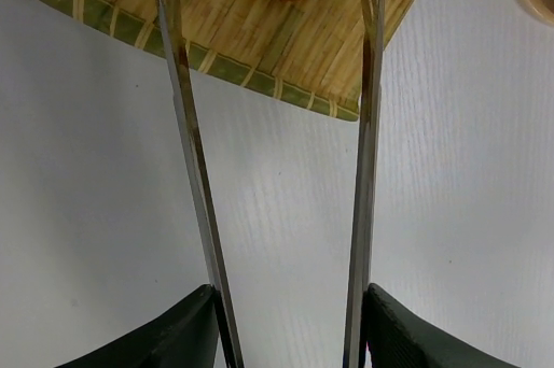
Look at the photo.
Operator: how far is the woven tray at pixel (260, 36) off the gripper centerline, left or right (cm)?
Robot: left 1.3
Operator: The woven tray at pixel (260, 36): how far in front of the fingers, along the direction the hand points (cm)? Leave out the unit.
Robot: 10.2
